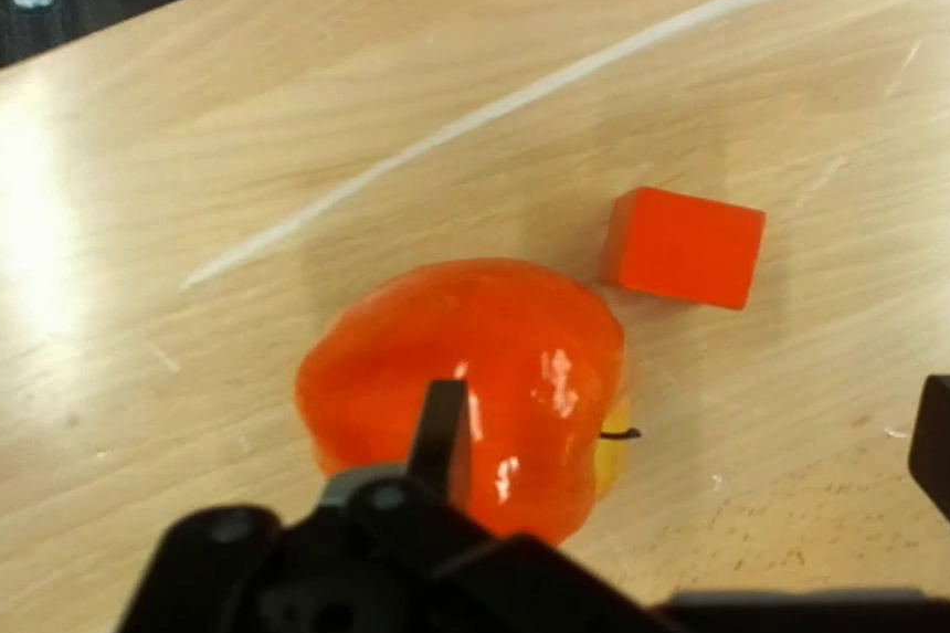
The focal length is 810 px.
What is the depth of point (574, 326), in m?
0.20
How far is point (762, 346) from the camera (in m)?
0.26
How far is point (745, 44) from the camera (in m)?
0.25
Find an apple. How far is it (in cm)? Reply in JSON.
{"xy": [494, 359], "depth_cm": 18.6}
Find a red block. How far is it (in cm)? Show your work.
Position in the image: (692, 249)
Edges: (671, 299), (693, 197)
Size in the image = sqrt((693 - 671)^2 + (299 - 197)^2) = 104 px
Actual size: about 2.7 cm
Distance = focal length * actual size / size in the image = 810 * 2.7 / 104 = 21.0 cm
